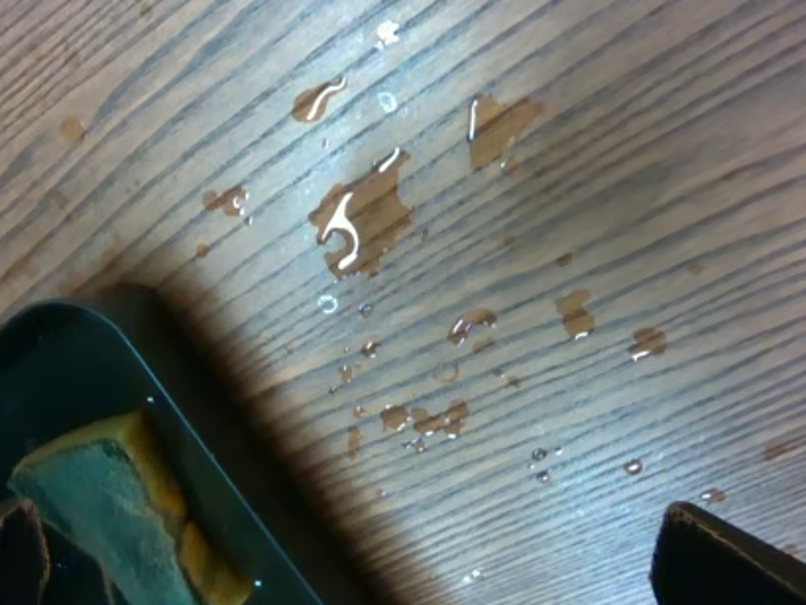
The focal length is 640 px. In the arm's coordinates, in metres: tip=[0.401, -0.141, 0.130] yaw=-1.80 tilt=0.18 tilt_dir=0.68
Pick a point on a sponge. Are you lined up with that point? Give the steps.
Sponge: at (97, 480)
Spot straight below the gripper: (404, 280)
Gap right in the picture ≈ -0.107 m
Gap up in the picture ≈ -0.072 m
Picture right, in the arm's axes = (cos(yaw), sin(yaw)) = (cos(-1.80), sin(-1.80)) = (-0.227, -0.974)
Picture up, in the arm's axes = (-sin(yaw), cos(yaw)) = (0.974, -0.227)
Move = gap right × picture right + gap up × picture up = -0.107 × (-0.227, -0.974) + (-0.072) × (0.974, -0.227) = (-0.046, 0.121) m
Target = tip + move = (0.401, -0.141) + (-0.046, 0.121) = (0.355, -0.020) m
Distance to move = √((-0.046)² + 0.121²) = 0.129 m
Lined up (within 0.02 m)? 0.129 ≥ 0.02, so no
